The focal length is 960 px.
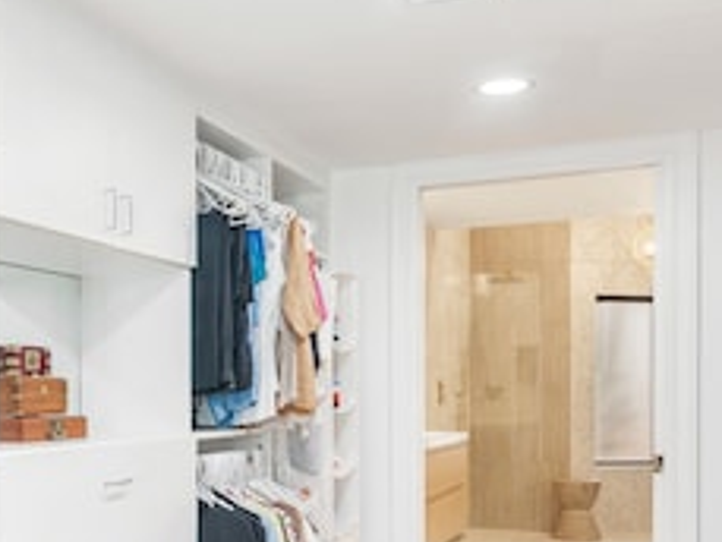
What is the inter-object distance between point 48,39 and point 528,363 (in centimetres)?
622

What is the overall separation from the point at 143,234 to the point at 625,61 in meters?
1.47

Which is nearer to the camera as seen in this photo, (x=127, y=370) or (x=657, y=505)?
(x=127, y=370)

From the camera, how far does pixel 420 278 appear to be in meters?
4.16

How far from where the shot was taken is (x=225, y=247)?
3.01m

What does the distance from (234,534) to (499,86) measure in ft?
5.28

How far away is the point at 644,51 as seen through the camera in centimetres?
293

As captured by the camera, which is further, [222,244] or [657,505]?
[657,505]

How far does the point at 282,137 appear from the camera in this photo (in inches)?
144

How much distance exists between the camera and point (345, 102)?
328 cm

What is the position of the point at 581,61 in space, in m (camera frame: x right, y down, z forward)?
(0.60, -0.58, 2.98)

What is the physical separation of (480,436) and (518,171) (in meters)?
4.34

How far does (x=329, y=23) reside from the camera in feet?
8.50

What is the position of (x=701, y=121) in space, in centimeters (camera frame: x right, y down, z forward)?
(117, -50, 371)

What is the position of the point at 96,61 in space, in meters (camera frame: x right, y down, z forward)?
(-0.69, -0.53, 2.46)

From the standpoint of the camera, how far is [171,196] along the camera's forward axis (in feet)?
9.19

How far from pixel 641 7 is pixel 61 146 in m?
1.47

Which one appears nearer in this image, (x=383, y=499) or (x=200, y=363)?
(x=200, y=363)

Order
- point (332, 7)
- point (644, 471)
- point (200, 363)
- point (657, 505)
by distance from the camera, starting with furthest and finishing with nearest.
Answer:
point (644, 471) → point (657, 505) → point (200, 363) → point (332, 7)

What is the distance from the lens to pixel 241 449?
3608 millimetres

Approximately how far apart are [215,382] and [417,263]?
1428 mm

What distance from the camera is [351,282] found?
416 cm

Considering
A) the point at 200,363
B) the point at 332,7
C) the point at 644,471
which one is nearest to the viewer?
the point at 332,7
